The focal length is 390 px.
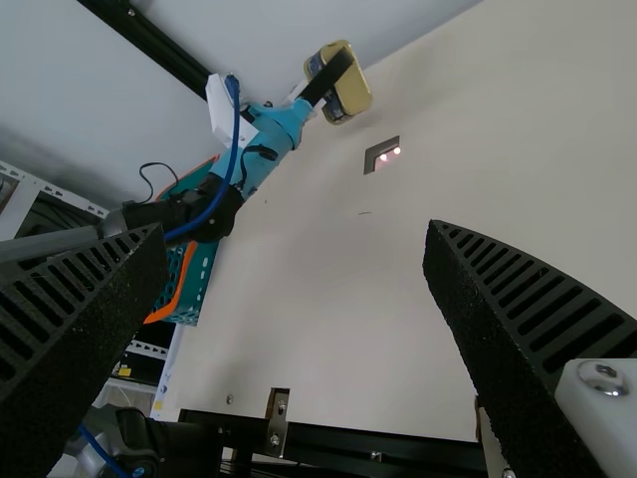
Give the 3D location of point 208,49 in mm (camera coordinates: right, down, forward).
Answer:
(-225, -385, 790)

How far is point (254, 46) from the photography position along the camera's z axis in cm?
77.2

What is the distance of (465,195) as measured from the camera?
1.518ft

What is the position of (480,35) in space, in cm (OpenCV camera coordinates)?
(23.3, -29.3, 55.9)

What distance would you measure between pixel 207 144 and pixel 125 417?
76.1cm

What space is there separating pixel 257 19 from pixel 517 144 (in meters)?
0.532

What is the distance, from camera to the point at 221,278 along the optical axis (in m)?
0.756

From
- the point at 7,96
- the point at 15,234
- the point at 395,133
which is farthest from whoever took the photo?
the point at 15,234

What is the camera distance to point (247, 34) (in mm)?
749

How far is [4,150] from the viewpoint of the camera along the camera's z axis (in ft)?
4.027

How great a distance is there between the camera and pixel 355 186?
602mm

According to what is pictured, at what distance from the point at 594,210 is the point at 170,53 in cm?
76.8

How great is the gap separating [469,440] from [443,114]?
15.99 inches

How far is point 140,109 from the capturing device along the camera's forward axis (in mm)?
983

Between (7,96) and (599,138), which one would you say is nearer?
(599,138)

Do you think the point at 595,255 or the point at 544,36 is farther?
the point at 544,36

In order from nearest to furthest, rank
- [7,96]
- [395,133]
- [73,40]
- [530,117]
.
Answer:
[530,117]
[395,133]
[73,40]
[7,96]

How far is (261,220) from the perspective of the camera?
2.449 feet

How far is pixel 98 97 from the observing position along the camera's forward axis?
96.2 centimetres

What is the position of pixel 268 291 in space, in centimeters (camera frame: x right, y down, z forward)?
(-8.3, 8.6, 64.1)

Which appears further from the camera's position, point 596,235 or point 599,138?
point 599,138

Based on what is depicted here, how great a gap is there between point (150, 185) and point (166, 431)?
928 millimetres

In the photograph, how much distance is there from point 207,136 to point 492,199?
0.821 m
